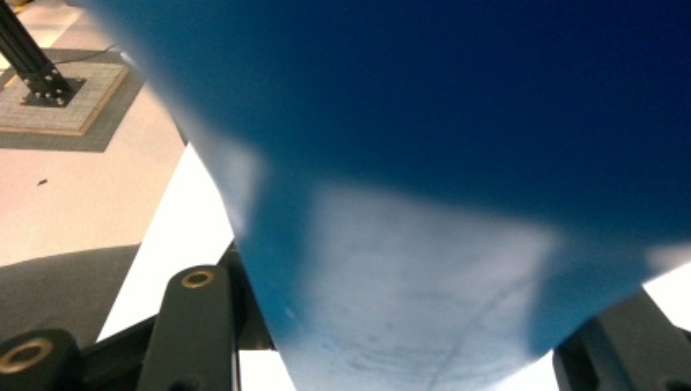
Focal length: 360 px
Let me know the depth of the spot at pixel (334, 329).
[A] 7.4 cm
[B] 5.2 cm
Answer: [A] 7.4 cm
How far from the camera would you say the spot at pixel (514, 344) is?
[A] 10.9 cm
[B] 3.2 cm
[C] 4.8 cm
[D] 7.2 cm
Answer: [D] 7.2 cm
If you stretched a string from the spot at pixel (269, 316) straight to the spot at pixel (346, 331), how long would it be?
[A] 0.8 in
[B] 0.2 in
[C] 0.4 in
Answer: [A] 0.8 in
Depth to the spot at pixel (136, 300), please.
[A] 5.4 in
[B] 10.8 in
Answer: [B] 10.8 in
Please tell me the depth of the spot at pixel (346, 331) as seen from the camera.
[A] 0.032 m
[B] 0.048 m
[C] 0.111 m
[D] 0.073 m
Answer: [D] 0.073 m
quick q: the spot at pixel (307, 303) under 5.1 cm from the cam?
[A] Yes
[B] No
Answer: [B] No
